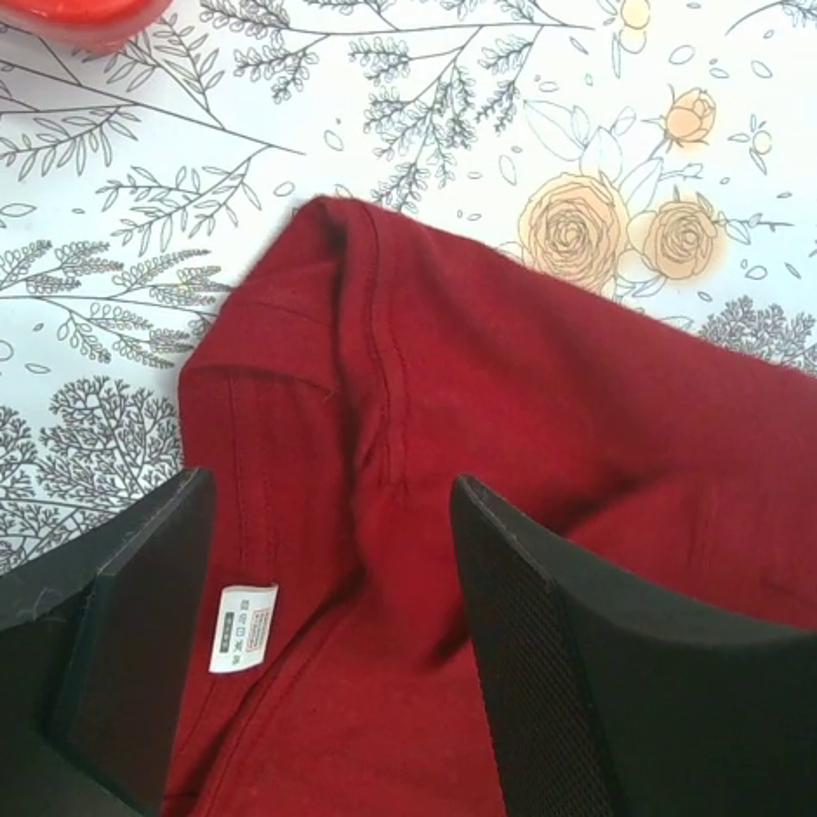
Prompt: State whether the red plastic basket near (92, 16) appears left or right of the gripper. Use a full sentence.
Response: The side of the gripper that the red plastic basket near (92, 16) is on is the left.

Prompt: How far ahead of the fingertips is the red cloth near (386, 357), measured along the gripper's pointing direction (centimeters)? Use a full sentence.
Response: The approach-axis offset between the TCP and the red cloth near (386, 357) is 5.6 centimetres.

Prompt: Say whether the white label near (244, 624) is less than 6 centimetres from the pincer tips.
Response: no

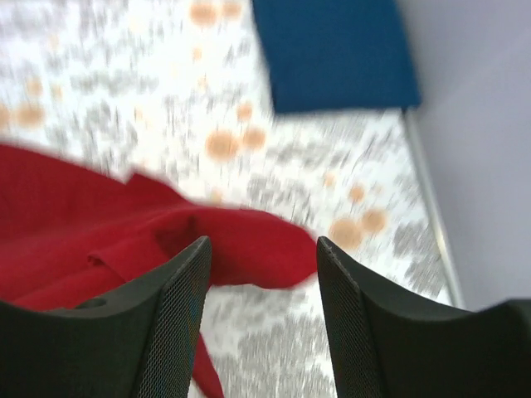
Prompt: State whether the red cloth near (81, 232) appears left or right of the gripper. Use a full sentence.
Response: The side of the gripper that the red cloth near (81, 232) is on is the left.

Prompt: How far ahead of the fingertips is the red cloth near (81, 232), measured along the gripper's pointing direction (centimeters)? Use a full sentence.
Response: The approach-axis offset between the TCP and the red cloth near (81, 232) is 9.8 centimetres.

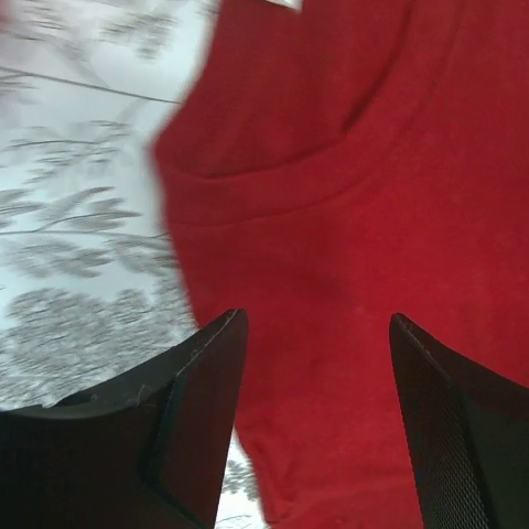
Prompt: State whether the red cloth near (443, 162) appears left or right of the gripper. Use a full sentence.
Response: The side of the gripper that the red cloth near (443, 162) is on is the right.

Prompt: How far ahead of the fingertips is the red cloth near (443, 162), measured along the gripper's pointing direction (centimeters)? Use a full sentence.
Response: The approach-axis offset between the TCP and the red cloth near (443, 162) is 7.4 centimetres.

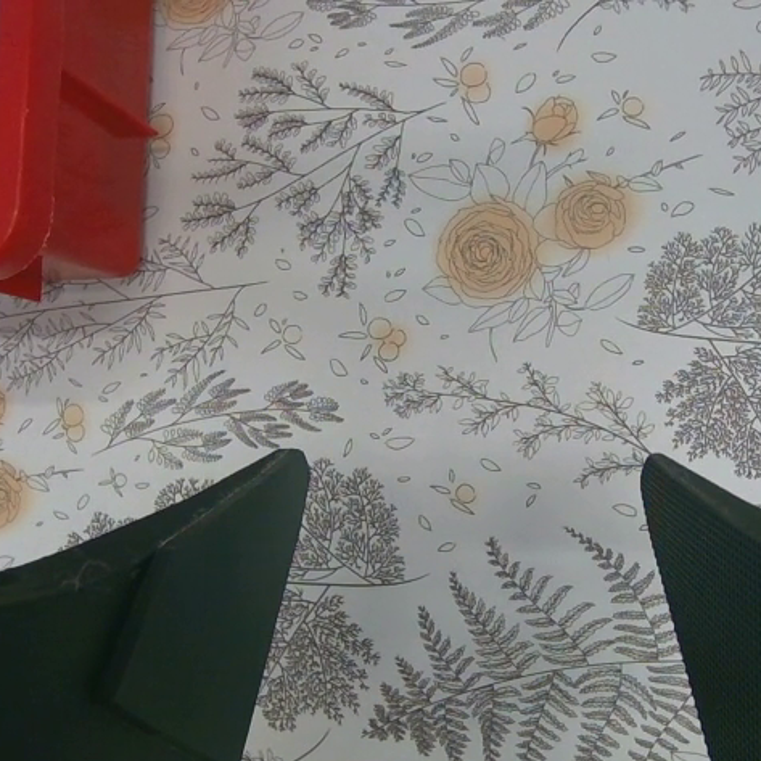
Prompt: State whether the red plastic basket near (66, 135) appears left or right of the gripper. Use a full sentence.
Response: The side of the gripper that the red plastic basket near (66, 135) is on is the left.

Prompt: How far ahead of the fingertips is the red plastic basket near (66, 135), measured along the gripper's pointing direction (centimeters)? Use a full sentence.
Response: The approach-axis offset between the TCP and the red plastic basket near (66, 135) is 12.8 centimetres.

